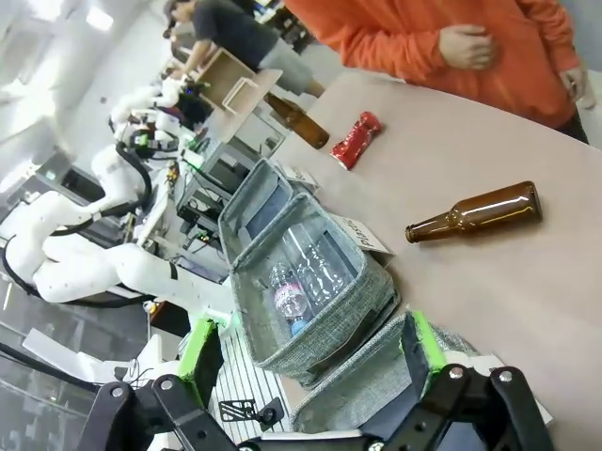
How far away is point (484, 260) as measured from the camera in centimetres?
39.7

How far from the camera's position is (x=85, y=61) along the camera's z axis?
12.235ft

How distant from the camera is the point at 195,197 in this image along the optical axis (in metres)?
2.567

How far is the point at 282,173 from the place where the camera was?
77.5cm

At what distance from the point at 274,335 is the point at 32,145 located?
17.588 ft

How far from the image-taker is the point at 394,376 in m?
0.398

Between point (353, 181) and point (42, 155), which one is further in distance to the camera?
point (42, 155)

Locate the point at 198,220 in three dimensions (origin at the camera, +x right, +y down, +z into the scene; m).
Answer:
(-0.814, -0.098, 2.591)

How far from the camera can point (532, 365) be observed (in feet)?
0.948

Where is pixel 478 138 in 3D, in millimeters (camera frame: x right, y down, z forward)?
(286, -153, 492)

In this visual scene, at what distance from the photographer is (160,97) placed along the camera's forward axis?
2.147 meters

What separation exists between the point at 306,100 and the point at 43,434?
3889 millimetres

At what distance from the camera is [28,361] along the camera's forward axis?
1.611ft

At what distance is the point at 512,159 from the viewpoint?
1.398ft

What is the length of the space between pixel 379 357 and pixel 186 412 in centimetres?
34.4

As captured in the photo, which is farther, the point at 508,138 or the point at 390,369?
the point at 508,138

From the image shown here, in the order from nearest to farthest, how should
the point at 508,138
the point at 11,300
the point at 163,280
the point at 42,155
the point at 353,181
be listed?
the point at 508,138 < the point at 353,181 < the point at 163,280 < the point at 11,300 < the point at 42,155

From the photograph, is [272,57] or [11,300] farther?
[11,300]

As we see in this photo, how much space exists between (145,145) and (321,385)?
821 mm

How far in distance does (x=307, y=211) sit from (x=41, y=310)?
4.279m

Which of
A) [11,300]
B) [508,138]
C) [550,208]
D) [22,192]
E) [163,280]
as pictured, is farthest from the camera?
[22,192]

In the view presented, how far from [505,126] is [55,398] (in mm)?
3851

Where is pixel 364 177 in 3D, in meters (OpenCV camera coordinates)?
(0.125, -0.111, 0.669)
